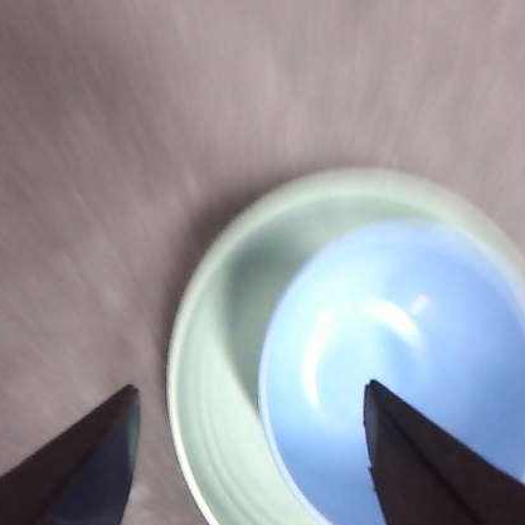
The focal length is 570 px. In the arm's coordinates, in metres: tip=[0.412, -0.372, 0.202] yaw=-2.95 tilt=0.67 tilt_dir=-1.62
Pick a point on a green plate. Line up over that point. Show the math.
Green plate: at (248, 506)
Going straight down, the gripper lands at: (196, 417)
Gap right in the image ≈ 0.027 m
Gap up in the image ≈ -0.041 m
Image right, in the arm's axes = (cos(yaw), sin(yaw)) = (cos(-2.95), sin(-2.95)) = (-0.982, -0.190)
Image up, in the arm's axes = (-sin(yaw), cos(yaw)) = (0.190, -0.982)
Move = gap right × image right + gap up × image up = 0.027 × (-0.982, -0.190) + (-0.041) × (0.190, -0.982) = (-0.034, 0.035) m
Goal = tip + move = (0.412, -0.372) + (-0.034, 0.035) = (0.378, -0.337) m
Distance to move = √((-0.034)² + 0.035²) = 0.049 m
Already lined up (within 0.02 m)? 0.049 ≥ 0.02, so no
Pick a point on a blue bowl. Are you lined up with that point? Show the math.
Blue bowl: at (404, 305)
Going straight down, the gripper lands at: (196, 417)
Gap right in the image ≈ 0.113 m
Gap up in the image ≈ 0.059 m
Image right, in the arm's axes = (cos(yaw), sin(yaw)) = (cos(-2.95), sin(-2.95)) = (-0.982, -0.190)
Image up, in the arm's axes = (-sin(yaw), cos(yaw)) = (0.190, -0.982)
Move = gap right × image right + gap up × image up = 0.113 × (-0.982, -0.190) + 0.059 × (0.190, -0.982) = (-0.100, -0.079) m
Goal = tip + move = (0.412, -0.372) + (-0.100, -0.079) = (0.312, -0.451) m
Distance to move = √((-0.100)² + (-0.079)²) = 0.127 m
Lined up (within 0.02 m)? 0.127 ≥ 0.02, so no
